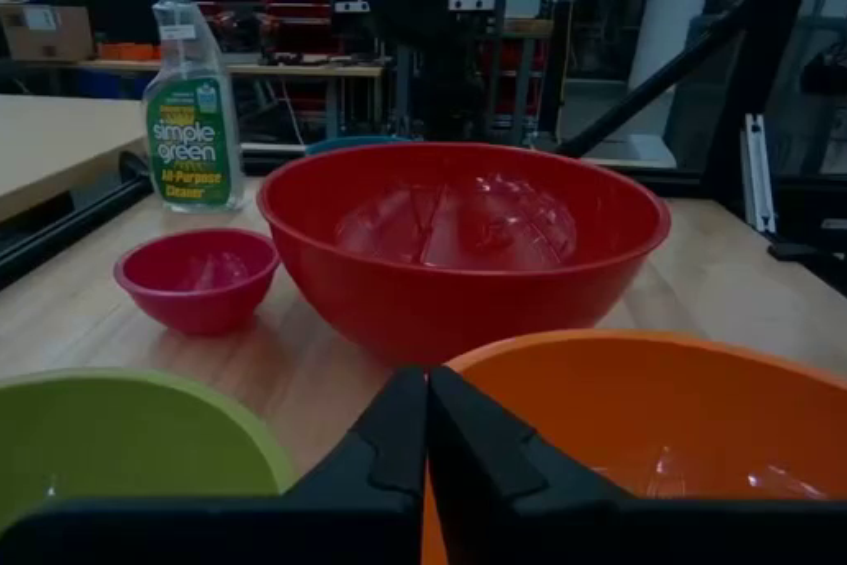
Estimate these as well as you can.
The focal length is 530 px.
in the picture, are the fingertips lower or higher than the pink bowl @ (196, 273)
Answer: lower
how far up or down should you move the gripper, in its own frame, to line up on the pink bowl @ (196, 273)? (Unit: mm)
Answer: down: 71 millimetres
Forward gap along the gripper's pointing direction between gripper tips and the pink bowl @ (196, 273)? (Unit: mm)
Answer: 317 millimetres
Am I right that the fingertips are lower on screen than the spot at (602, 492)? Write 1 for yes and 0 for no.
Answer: 0
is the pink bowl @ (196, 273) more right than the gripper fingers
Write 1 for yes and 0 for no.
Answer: 0
